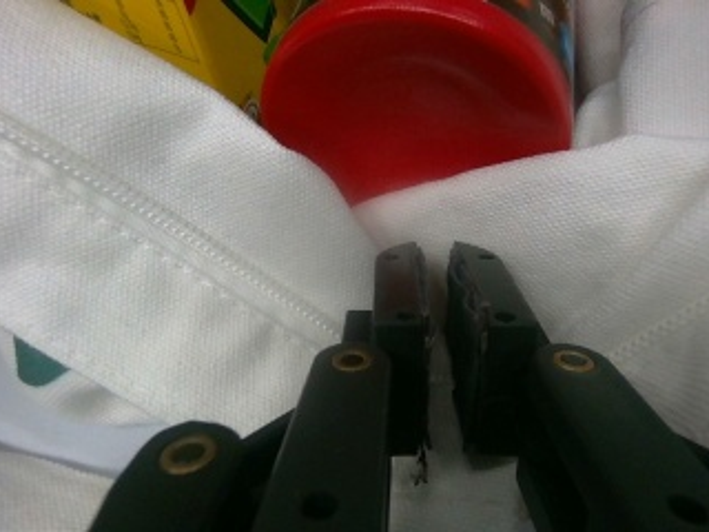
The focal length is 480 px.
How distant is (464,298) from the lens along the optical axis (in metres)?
0.079

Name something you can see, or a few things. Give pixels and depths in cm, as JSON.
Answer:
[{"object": "red lid", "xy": [415, 89], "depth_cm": 9.3}, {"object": "yellow box", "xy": [182, 34], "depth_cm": 10.5}]

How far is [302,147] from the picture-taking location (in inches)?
4.39

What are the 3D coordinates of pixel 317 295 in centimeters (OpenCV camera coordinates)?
(-0.8, 0.7, 11.1)

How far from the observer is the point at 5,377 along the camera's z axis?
12.1 centimetres

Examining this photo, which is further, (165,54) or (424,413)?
(165,54)

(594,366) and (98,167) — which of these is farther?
(98,167)

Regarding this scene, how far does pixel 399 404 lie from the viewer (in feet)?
0.244

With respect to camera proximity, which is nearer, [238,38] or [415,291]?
[415,291]

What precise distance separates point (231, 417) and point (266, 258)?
0.116 feet

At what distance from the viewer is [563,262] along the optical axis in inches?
3.84

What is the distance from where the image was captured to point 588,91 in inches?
5.06

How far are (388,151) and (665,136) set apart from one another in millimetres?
56

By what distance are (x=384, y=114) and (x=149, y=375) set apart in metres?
0.073

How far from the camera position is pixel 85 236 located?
0.098 m

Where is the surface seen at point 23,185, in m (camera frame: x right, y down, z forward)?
(-0.061, -0.015, 0.092)

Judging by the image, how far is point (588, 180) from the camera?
9.2 centimetres
